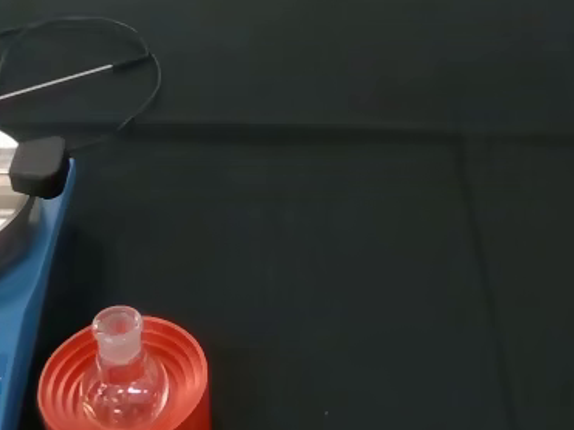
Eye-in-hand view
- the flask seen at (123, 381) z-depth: 54.7 centimetres
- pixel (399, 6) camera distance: 97.4 centimetres
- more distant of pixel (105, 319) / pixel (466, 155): pixel (466, 155)
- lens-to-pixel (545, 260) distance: 70.2 centimetres
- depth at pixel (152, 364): 56.5 centimetres
